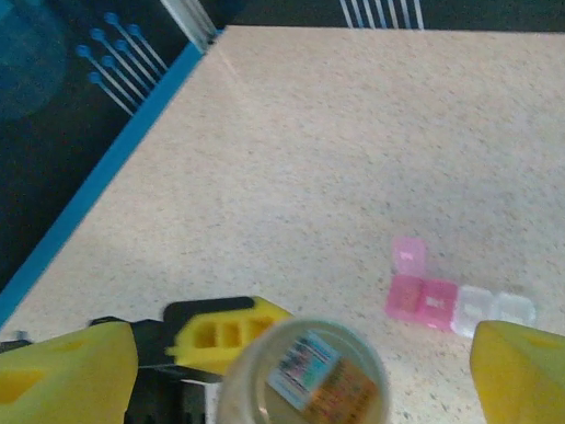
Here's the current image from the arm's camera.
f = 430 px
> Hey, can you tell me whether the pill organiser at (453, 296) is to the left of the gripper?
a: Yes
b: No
b
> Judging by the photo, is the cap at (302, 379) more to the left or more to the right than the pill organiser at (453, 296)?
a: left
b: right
a
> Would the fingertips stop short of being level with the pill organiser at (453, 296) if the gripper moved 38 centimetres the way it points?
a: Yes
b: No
b
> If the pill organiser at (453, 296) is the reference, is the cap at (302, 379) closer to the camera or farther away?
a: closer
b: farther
a
